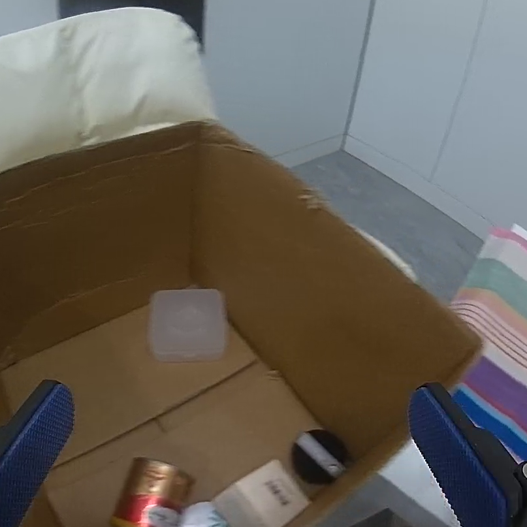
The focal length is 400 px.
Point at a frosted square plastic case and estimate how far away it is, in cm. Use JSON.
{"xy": [187, 324], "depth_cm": 41.5}
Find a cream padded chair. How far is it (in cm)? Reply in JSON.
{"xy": [14, 104], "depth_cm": 38.4}
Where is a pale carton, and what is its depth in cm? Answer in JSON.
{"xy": [266, 499], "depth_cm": 27.4}
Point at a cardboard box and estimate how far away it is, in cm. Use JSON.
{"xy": [308, 247], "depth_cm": 29.7}
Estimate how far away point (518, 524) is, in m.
0.049
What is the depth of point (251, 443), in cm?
35.8
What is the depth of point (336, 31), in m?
1.191
